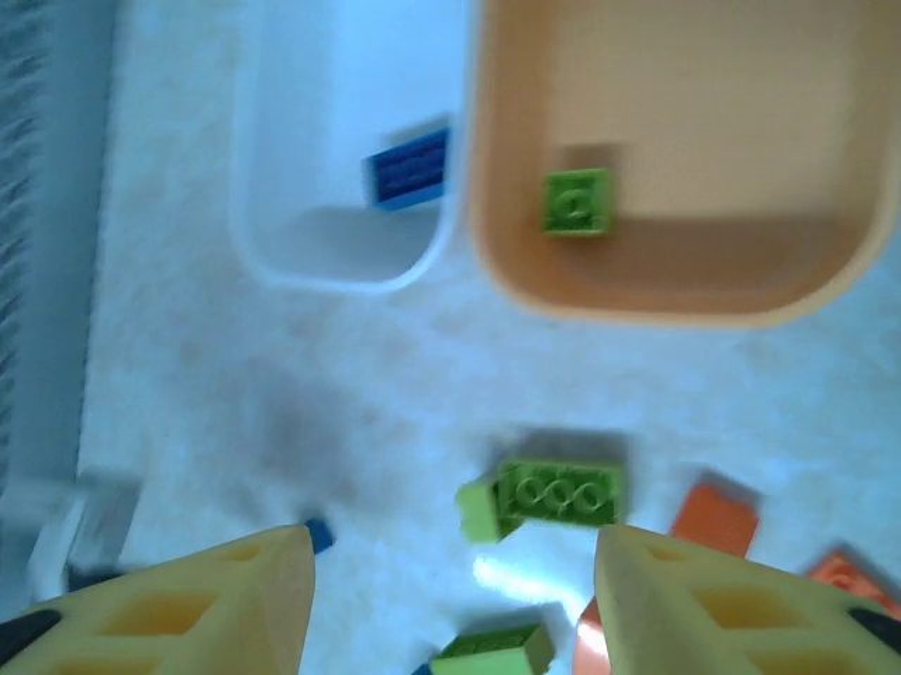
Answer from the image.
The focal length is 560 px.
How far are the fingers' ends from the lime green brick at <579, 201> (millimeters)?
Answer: 223mm
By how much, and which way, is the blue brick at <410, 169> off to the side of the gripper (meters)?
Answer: left by 0.023m
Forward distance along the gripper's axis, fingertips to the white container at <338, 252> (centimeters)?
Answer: 30.8cm
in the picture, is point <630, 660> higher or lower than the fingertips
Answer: lower
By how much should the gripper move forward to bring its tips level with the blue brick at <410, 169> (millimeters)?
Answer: 273mm
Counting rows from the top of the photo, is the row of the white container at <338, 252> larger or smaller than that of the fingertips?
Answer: smaller
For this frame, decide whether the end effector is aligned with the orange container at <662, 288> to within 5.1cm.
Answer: no
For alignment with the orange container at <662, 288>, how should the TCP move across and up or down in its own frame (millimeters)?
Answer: right by 106mm / down by 23mm
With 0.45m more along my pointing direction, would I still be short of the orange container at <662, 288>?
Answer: no
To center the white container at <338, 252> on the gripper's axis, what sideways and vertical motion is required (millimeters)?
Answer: left by 78mm / down by 39mm
